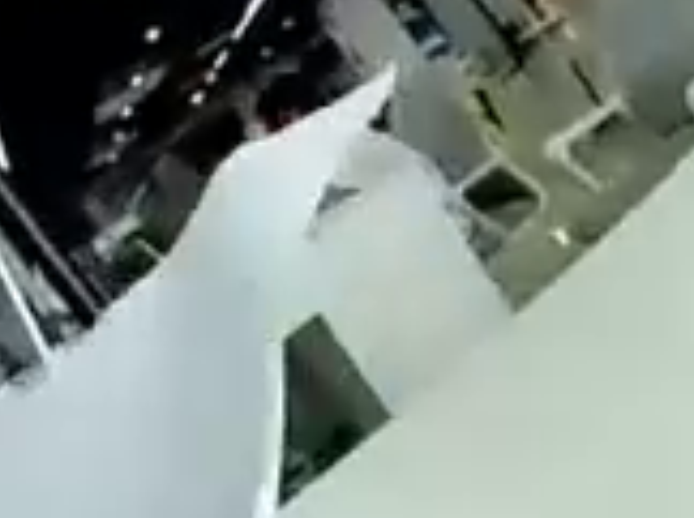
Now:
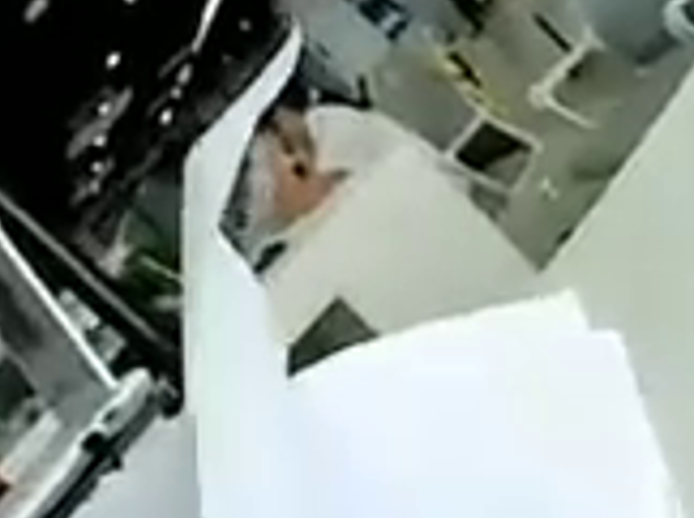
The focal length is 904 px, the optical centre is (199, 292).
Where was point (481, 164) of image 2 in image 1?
[486, 206]
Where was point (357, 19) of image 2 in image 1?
[401, 35]
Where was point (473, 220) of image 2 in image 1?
[464, 260]
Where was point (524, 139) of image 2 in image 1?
[533, 188]
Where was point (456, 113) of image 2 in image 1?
[472, 150]
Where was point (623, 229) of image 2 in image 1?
[585, 307]
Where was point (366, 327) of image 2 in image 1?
[342, 350]
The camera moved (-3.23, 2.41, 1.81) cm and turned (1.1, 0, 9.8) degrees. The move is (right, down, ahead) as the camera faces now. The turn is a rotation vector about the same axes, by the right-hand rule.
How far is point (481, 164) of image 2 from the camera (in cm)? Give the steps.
In image 1: (486, 206)
Lens distortion: too large to triangulate
Estimated depth ≈ 263.3 cm
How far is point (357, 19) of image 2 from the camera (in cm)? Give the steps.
In image 1: (401, 35)
Lens distortion: too large to triangulate
Estimated depth ≈ 554.2 cm
